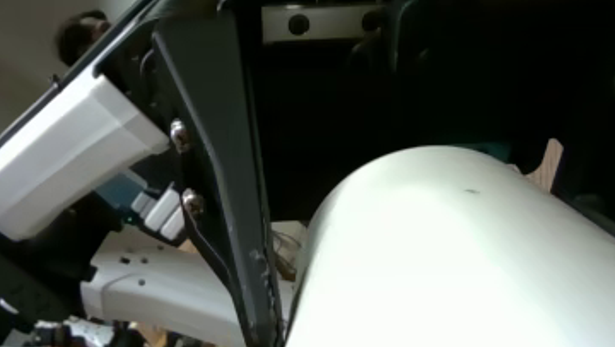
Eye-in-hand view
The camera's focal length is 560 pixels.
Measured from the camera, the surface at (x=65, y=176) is 330 millimeters away.
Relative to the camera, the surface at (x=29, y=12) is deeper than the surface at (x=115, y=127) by 3998 millimeters.
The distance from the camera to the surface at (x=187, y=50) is 122 millimeters.
